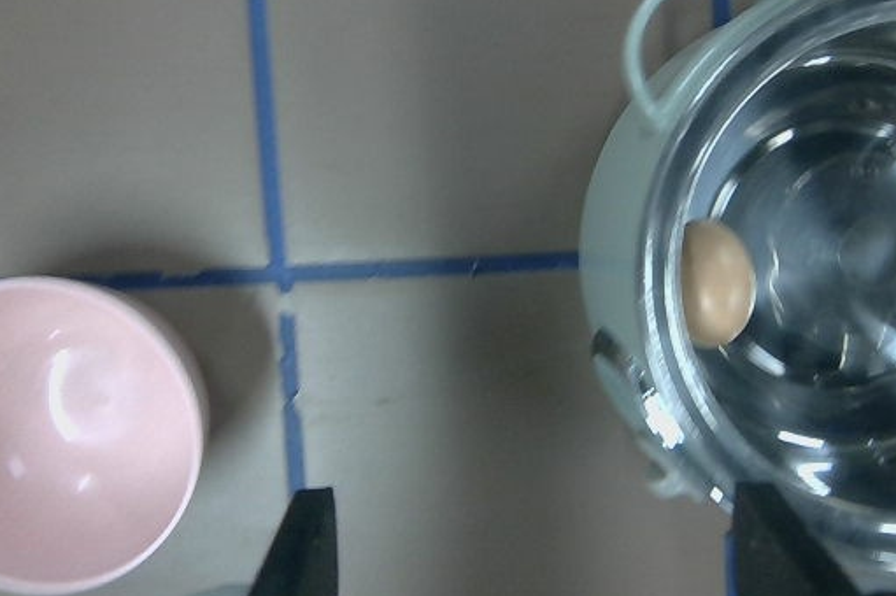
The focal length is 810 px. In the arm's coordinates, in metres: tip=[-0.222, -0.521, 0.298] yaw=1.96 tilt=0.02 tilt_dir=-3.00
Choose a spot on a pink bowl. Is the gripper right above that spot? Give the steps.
Pink bowl: at (42, 428)
Going straight down, the gripper lands at: (487, 288)
Offset right in the picture ≈ -0.241 m
Offset up in the picture ≈ -0.071 m
Picture right, in the arm's axes = (cos(yaw), sin(yaw)) = (cos(1.96), sin(1.96)) = (-0.379, 0.925)
Picture up, in the arm's axes = (-sin(yaw), cos(yaw)) = (-0.925, -0.379)
Move = offset right · picture right + offset up · picture up = -0.241 · (-0.379, 0.925) + (-0.071) · (-0.925, -0.379) = (0.157, -0.196) m
Goal = tip + move = (-0.222, -0.521) + (0.157, -0.196) = (-0.065, -0.717) m
Length of the move = √(0.157² + (-0.196)²) = 0.251 m
Lined up (within 0.02 m)? 0.251 ≥ 0.02, so no
